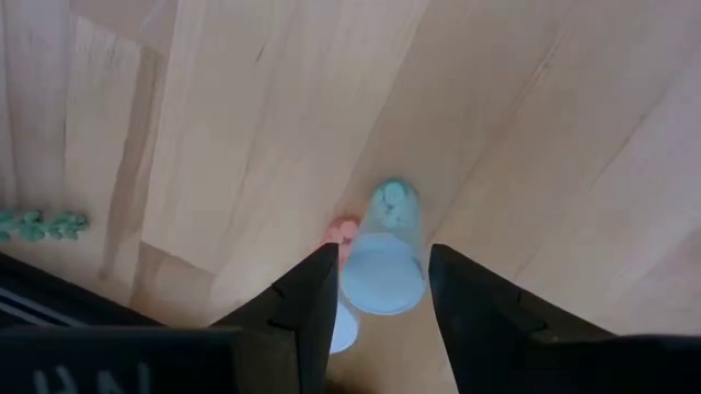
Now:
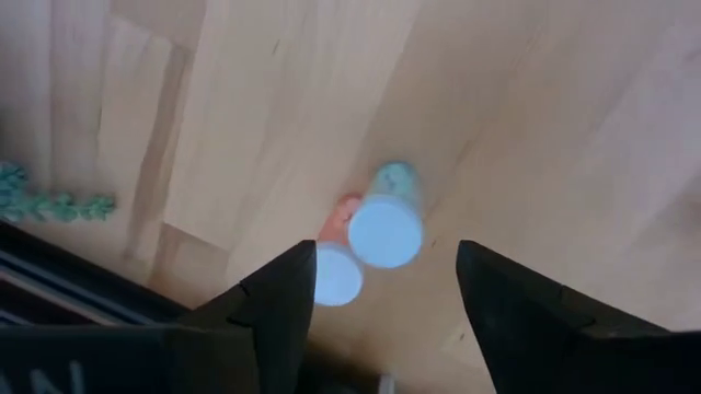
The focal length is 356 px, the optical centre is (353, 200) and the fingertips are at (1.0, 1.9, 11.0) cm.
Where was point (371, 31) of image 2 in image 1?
[367, 37]
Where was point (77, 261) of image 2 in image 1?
[50, 280]
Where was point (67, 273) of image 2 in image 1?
[39, 294]
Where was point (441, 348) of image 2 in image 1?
[436, 375]
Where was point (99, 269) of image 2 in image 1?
[75, 289]
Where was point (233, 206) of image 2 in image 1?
[217, 227]
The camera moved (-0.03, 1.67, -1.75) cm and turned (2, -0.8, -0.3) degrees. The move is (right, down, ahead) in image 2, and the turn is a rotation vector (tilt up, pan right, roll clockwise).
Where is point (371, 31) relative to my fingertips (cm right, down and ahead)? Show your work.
In image 1: (367, 37)
Lens distortion: small
Without the rotation = (367, 37) rotated by (-2, 0.8, 0.3) degrees = (373, 52)
Disparity in y = 52 - 31 = 21 px
Pixels from centre = 52 - 200 = -148 px
Depth = (focal length · move down - pixels from centre · move ahead) / disparity = (356 · 1.67 - (-148) · (-1.75)) / 21 = (594.52 - 259) / 21 = 335.52 / 21 = 16.0 cm
Right of the camera = (x - centre x) · depth / focal length = (371 - 353) · 16.0 / 356 = 0.8 cm
Down from the camera = (y - centre y) · depth / focal length = (31 - 200) · 16.0 / 356 = -7.6 cm
From the fingertips = (right, down, depth) - fingertips = (0.8, -7.6, 16.0) - (1.0, 1.9, 11.0) = (-0.2, -9.5, 5.0) cm
Between the fingers? no
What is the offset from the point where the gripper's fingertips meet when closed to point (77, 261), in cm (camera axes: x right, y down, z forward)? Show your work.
In image 1: (50, 280)
Lens distortion: small
Without the rotation = (50, 280) rotated by (-2, 0.8, 0.3) degrees = (56, 291)
Disparity in y = 291 - 261 = 30 px
Pixels from centre = 291 - 200 = 91 px
Depth = (focal length · move down - pixels from centre · move ahead) / disparity = (356 · 1.67 - 91 · (-1.75)) / 30 = (594.52 - (-159.25)) / 30 = 753.77 / 30 = 25.1 cm
Right of the camera ≈ -19.8 cm
Down from the camera ≈ 4.3 cm
From the fingertips = (right, down, depth) - fingertips = (-19.8, 4.3, 25.1) - (1.0, 1.9, 11.0) = (-20.8, 2.4, 14.1) cm
Between the fingers? no
